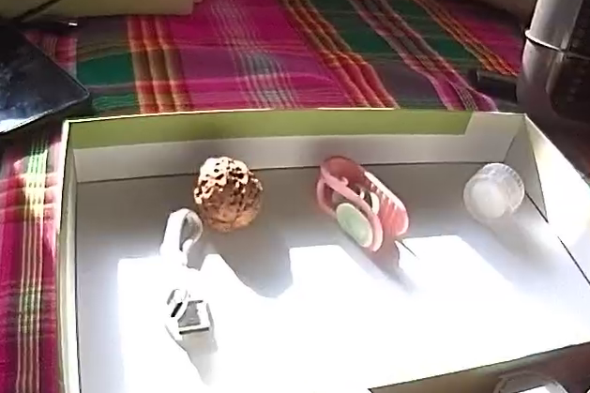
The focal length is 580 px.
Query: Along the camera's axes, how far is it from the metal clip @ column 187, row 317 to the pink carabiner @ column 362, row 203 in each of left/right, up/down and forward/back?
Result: right 69 mm, up 47 mm, forward 41 mm
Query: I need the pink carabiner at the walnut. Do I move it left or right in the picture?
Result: left
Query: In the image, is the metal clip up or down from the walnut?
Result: down
